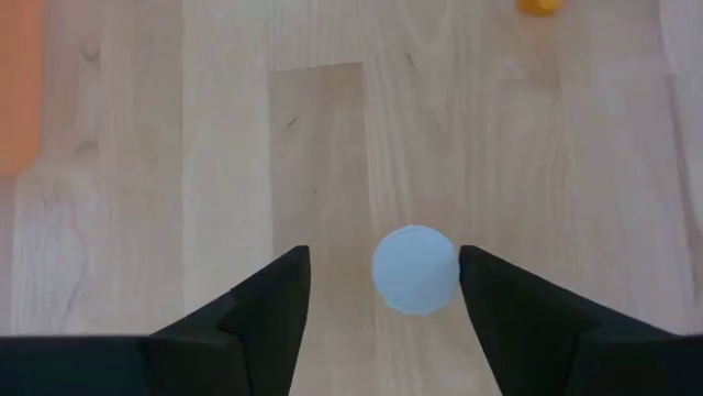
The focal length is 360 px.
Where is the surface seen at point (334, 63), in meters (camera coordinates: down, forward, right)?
(-0.068, 0.175, -0.010)

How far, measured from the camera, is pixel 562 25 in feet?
0.545

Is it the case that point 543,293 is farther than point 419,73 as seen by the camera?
No

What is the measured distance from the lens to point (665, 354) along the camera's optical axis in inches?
1.72

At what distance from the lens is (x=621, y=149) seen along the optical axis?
15.9 cm

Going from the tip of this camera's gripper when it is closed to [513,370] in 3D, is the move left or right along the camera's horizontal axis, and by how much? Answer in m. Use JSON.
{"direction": "right", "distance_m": 0.025}

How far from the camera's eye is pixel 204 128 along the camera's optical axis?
0.586ft

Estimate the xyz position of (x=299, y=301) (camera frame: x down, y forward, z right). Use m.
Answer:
(0.026, 0.091, -0.014)

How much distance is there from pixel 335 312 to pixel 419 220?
5.8cm

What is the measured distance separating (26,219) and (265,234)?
12.9 centimetres

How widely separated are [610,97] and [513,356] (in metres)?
0.143

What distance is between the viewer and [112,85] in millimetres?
186

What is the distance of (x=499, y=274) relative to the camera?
8.3cm

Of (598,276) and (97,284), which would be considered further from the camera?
(97,284)

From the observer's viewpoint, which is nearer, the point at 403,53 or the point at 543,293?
the point at 543,293

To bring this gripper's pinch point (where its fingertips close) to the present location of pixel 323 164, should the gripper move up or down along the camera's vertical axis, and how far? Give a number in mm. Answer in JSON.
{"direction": "up", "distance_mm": 37}

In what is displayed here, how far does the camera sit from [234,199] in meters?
0.174

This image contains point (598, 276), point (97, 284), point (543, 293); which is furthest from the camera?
point (97, 284)

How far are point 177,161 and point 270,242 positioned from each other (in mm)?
64

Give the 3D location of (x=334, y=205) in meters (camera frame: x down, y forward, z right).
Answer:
(0.002, 0.169, -0.009)

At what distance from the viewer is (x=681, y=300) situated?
151 mm

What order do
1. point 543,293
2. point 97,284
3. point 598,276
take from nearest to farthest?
point 543,293, point 598,276, point 97,284

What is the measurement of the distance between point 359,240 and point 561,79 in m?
0.120

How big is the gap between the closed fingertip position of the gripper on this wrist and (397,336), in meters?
0.067

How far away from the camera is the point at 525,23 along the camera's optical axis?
0.551ft

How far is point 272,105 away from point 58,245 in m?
0.132

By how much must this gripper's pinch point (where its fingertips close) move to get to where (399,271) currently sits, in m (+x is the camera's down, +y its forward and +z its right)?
(0.001, -0.004, 0.003)
